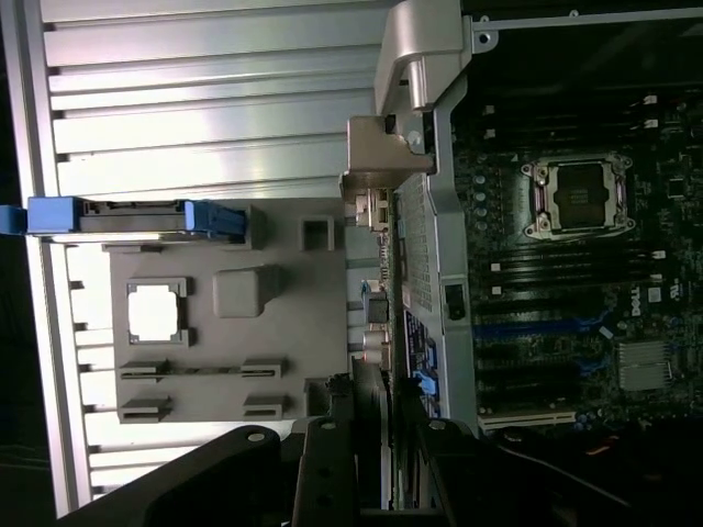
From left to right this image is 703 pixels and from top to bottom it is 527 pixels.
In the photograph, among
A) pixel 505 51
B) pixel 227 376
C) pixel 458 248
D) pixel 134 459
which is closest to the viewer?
pixel 458 248

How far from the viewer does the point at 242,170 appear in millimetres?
405

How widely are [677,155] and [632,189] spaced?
5.2 cm

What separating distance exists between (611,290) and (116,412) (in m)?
0.479

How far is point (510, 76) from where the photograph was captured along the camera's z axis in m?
0.335

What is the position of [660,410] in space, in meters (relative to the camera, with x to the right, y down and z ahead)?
(0.290, 0.132, 0.400)

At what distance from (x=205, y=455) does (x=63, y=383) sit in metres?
0.405

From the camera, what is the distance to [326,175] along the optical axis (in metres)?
0.405

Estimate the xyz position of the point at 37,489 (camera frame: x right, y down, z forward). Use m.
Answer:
(-0.954, 0.673, 1.306)

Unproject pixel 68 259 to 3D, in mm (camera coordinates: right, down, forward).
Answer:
(-267, -9, 406)

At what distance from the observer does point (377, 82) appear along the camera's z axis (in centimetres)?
32.7

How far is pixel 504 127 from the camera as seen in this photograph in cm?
38.1

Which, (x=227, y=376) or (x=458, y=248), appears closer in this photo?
(x=458, y=248)

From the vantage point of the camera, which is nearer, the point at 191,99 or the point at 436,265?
the point at 436,265

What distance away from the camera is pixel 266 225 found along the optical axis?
0.401 meters

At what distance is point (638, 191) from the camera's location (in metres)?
0.389

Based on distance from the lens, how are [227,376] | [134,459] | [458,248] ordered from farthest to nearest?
[134,459] → [227,376] → [458,248]

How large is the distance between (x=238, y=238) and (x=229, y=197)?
2.54 inches

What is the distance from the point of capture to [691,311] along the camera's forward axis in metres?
0.396

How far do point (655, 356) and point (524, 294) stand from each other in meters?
0.134

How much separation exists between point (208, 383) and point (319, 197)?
204 millimetres

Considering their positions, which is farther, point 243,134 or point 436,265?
point 243,134

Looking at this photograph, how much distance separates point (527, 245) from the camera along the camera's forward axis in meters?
0.389
